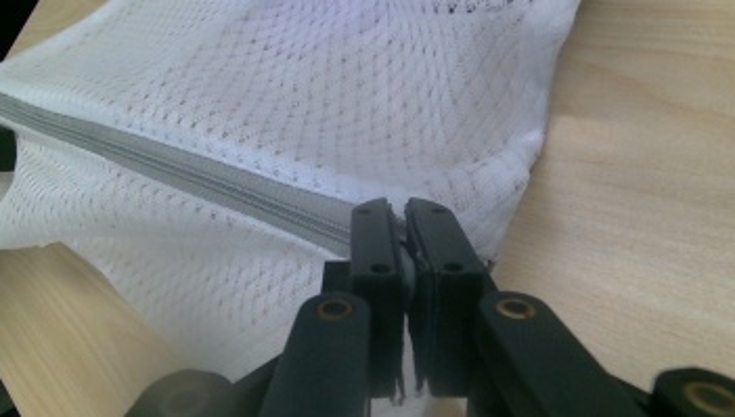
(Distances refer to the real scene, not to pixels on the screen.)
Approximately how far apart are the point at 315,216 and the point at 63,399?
0.201m

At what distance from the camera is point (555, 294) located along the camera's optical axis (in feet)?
0.445

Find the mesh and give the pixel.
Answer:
(333, 72)

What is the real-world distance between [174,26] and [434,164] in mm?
172

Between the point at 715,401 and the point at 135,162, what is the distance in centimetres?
18.3

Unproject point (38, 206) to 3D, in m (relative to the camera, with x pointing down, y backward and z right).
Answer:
(-0.001, -0.205, -0.153)

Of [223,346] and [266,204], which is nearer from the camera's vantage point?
[266,204]

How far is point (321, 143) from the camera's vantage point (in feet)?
0.516

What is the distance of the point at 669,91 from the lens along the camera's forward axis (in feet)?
0.452

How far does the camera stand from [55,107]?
197 mm

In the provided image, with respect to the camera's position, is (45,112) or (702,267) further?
(45,112)

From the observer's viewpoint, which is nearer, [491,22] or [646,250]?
[646,250]

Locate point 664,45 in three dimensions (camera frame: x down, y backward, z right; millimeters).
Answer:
(-51, -142, 92)

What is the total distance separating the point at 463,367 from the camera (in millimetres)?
77

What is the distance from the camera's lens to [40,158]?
21.1 centimetres

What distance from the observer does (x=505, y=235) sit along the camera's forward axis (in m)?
0.148

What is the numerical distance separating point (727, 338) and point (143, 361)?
223 millimetres

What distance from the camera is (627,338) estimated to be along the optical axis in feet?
0.407
